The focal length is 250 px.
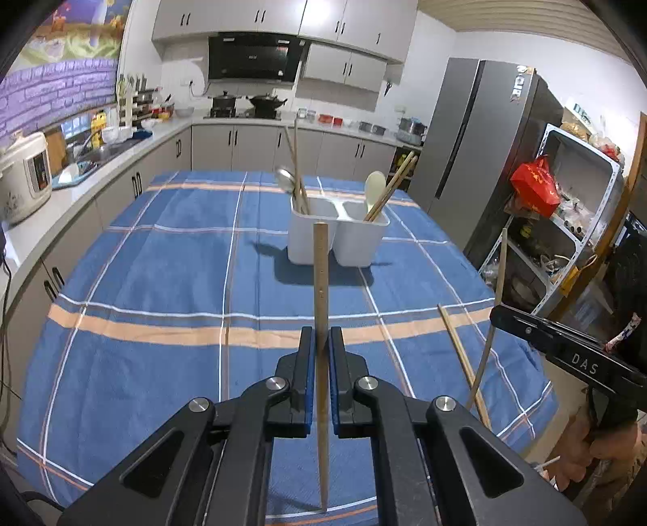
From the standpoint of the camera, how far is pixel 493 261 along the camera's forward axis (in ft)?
5.209

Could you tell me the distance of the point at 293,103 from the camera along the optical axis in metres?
2.222

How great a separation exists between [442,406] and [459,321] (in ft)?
1.220

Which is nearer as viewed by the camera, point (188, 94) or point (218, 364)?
point (218, 364)

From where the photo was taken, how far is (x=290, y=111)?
2282 mm

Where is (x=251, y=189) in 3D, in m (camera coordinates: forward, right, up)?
(0.602, -0.183, 0.208)

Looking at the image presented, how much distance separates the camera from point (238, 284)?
346 mm

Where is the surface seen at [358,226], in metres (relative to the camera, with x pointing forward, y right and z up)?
(0.369, 0.055, 0.065)

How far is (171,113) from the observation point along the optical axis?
5.887ft

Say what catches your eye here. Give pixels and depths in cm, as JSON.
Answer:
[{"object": "holder", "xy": [337, 238], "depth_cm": 39.1}, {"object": "chopstick", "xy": [321, 307], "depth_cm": 11.5}]

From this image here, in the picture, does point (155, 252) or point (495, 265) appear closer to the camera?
point (155, 252)

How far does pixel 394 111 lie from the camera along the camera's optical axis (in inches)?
96.71

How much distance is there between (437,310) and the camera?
0.388m

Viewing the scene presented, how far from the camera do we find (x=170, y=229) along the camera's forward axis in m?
0.409

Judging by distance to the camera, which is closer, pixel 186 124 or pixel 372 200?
pixel 372 200

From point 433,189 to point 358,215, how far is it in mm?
1713

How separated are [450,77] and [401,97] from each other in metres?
1.089

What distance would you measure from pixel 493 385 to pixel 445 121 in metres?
2.003
